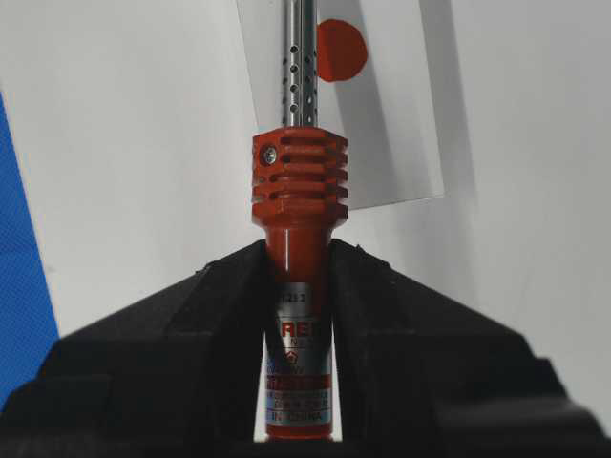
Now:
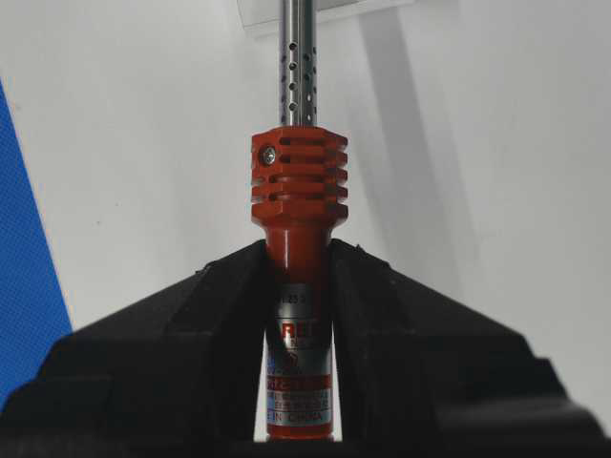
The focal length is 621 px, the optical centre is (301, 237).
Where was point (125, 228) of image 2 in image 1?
hidden
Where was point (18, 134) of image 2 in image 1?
[50, 289]
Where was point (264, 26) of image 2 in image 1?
hidden
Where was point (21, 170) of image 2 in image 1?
[50, 320]
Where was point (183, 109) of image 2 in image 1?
hidden
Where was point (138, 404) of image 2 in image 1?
on the gripper
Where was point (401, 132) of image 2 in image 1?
hidden
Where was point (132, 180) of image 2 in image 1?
hidden
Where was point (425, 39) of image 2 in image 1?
[445, 223]
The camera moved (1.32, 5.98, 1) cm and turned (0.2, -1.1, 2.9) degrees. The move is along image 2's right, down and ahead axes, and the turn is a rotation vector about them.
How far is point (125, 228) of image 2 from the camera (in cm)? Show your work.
Same point in image 1: hidden, so can't triangulate
Depth by eye: about 21.8 cm
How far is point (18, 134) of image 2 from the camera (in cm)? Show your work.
Same point in image 1: (50, 289)
Lens distortion: small
With the camera's turn undone = (50, 289) rotated by (-0.2, 1.1, -2.9) degrees = (67, 303)
Shift in y = 303 - 134 = 169 px
Pixels from centre = 303 - 237 = 66 px
Depth = (focal length * move down - pixels from centre * move ahead) / shift = (621 * 5.98 - 66 * 1) / 169 = (3713.58 - 66) / 169 = 3647.58 / 169 = 21.6 cm
